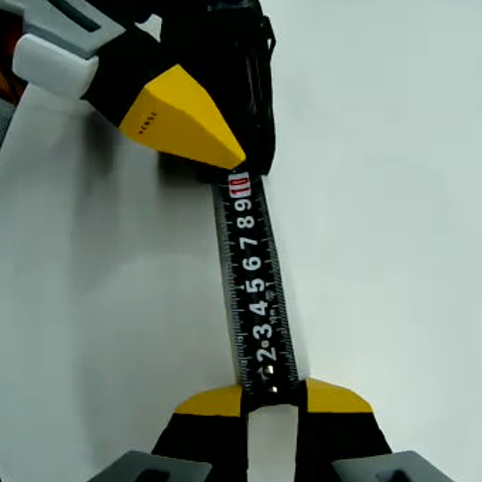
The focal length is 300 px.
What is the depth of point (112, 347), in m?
0.13
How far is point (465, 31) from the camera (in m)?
0.21
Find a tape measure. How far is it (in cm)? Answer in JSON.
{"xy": [250, 269], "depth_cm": 12.0}
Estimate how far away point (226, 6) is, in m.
0.09
